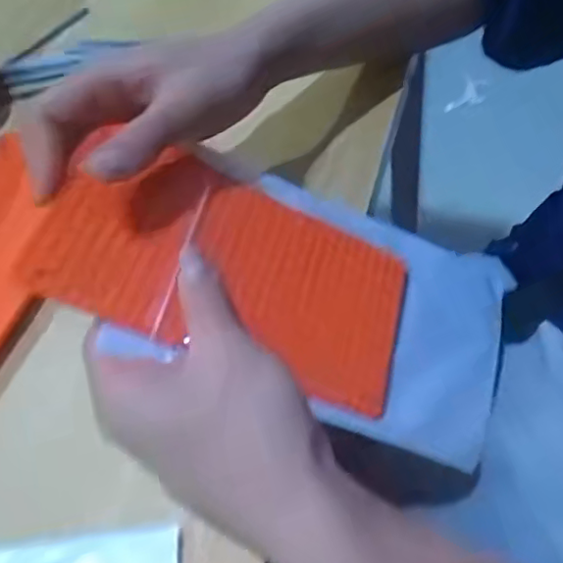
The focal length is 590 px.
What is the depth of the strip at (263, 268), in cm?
30.9
